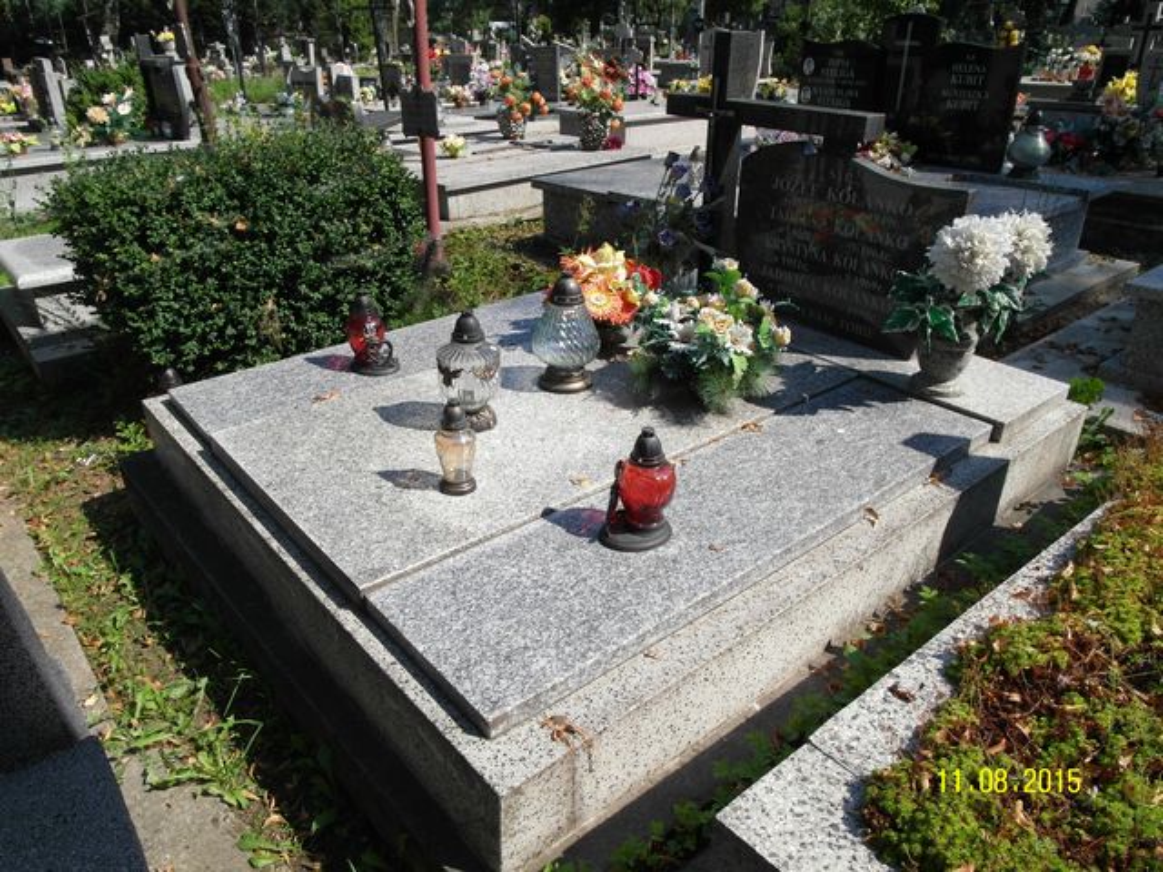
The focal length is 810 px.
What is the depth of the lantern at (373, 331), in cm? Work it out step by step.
Edge pixels: (358, 295), (384, 375)
Real size ~ 27.2 cm
Size in pixels = sqrt((384 - 358)**2 + (375 - 295)**2) = 84 px
Distance from the camera = focal length * real size / size in pixels = 810 * 27.2 / 84 = 262.3 cm
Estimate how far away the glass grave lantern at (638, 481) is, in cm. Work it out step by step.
Edge pixels: (652, 427), (622, 552)
Real size ~ 25.1 cm
Size in pixels = sqrt((652 - 622)**2 + (552 - 427)**2) = 129 px
Distance from the camera = focal length * real size / size in pixels = 810 * 25.1 / 129 = 157.6 cm
